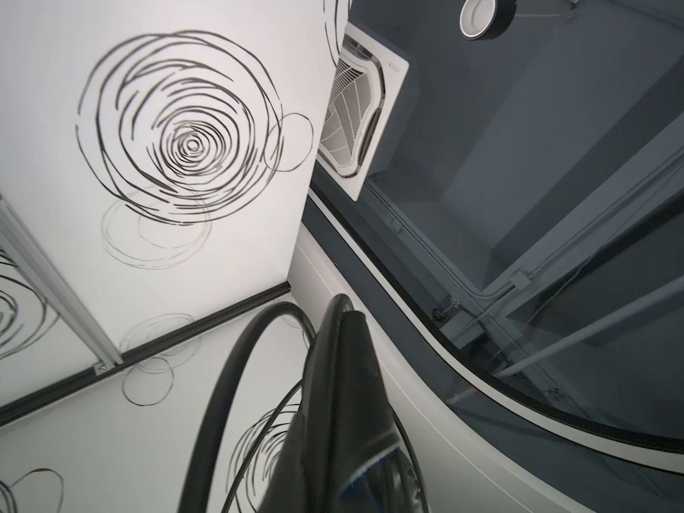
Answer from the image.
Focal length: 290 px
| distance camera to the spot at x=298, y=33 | 44.2 cm. |
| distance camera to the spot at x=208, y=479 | 6.9 cm. |
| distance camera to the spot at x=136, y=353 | 70.9 cm. |
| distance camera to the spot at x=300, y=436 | 7.5 cm. |
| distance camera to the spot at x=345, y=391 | 7.6 cm. |
